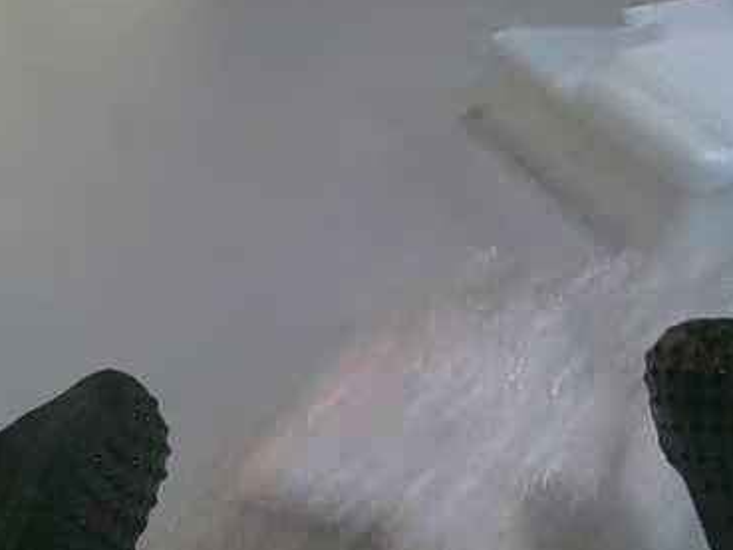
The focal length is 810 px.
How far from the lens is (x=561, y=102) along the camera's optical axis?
0.869 feet

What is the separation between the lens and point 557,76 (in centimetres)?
27.2

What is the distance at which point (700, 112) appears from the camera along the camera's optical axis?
252mm

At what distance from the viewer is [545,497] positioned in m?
0.124

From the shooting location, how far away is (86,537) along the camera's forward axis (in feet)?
0.242

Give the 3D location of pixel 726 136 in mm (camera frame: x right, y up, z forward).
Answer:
(104, 40, 240)

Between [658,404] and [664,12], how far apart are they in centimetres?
25.4

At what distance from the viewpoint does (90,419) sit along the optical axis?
0.264 ft

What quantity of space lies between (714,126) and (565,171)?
48 mm

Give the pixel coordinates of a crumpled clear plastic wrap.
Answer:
[499, 483]

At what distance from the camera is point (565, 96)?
0.264 m

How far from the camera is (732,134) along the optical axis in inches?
9.50

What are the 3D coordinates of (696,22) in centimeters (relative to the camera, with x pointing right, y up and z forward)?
(12.2, 9.3, 31.0)
